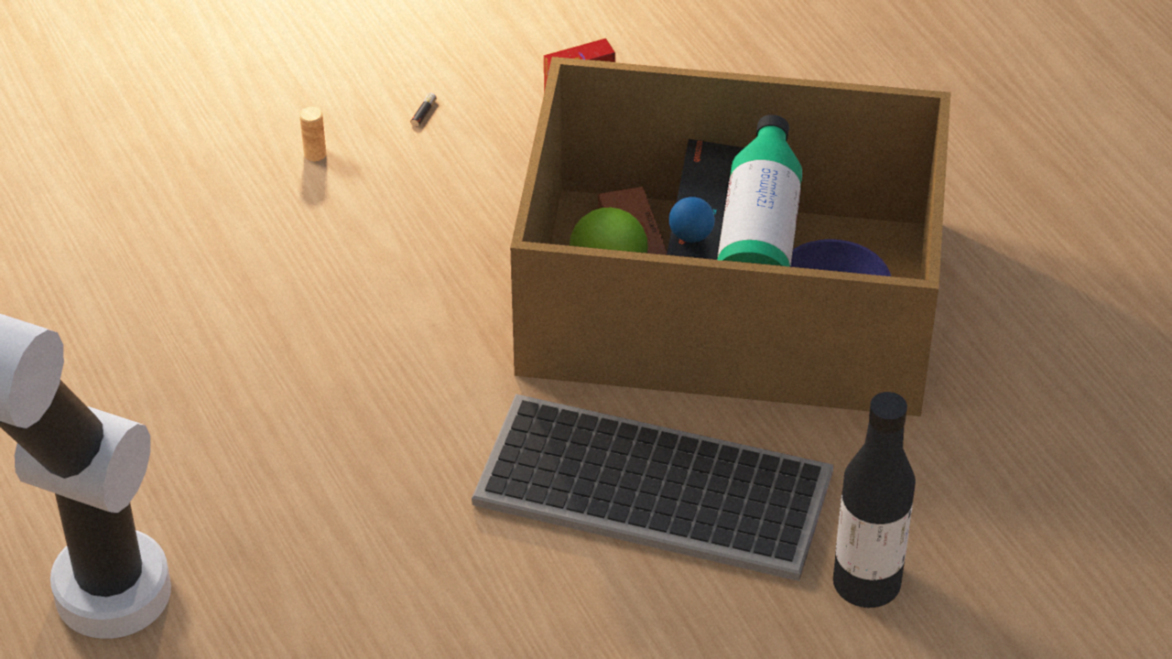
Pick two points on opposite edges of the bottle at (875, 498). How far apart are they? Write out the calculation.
Physical span ≈ 5.9 cm
Opposite edges: (841, 495), (912, 503)
Span in the image = √((912 − 841)² + (503 − 495)²) = 71 px
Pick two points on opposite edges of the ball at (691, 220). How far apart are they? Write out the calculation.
Physical span ≈ 4.1 cm
Opposite edges: (691, 197), (691, 242)
Span in the image = 242 − 197 = 45 px
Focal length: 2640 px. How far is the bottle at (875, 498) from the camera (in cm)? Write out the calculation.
Distance = focal length × physical span ÷ span in the image = 2640 × 5.9 ÷ 71 = 219.4 cm
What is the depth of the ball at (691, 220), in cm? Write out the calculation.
Distance = focal length × physical span ÷ span in the image = 2640 × 4.1 ÷ 45 = 240.5 cm
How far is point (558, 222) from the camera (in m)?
2.610
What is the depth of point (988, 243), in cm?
259.4
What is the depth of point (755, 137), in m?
2.555
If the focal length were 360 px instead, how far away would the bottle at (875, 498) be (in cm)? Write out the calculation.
Distance = focal length × physical span ÷ span in the image = 360 × 5.9 ÷ 71 = 29.9 cm
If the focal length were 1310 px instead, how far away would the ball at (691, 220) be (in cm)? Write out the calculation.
Distance = focal length × physical span ÷ span in the image = 1310 × 4.1 ÷ 45 = 119.4 cm
